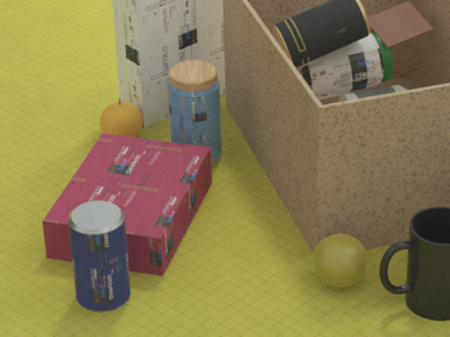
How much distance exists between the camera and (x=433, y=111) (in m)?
1.641

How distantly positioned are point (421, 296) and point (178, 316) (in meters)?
0.287

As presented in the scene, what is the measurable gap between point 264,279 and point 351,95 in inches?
14.62

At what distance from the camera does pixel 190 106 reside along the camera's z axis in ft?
6.026

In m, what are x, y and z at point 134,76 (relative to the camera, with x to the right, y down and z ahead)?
(-0.129, -0.131, 1.952)

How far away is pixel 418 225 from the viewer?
1.607 meters

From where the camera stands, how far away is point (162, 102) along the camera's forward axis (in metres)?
1.988

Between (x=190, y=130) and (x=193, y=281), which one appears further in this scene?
(x=190, y=130)

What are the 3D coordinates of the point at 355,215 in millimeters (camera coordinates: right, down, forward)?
(161, 58, 1690)

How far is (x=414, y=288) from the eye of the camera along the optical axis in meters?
1.599

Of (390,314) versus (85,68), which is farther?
(85,68)

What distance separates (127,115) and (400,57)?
0.440m

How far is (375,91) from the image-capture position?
6.355ft

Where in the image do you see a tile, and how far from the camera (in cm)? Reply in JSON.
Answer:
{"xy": [399, 24], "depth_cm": 193.3}

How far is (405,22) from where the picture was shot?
193.5 cm

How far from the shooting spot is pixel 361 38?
1866mm

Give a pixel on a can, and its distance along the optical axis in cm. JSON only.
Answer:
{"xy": [99, 255], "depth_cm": 158.2}

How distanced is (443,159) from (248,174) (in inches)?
12.07

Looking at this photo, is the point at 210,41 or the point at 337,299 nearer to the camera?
the point at 337,299
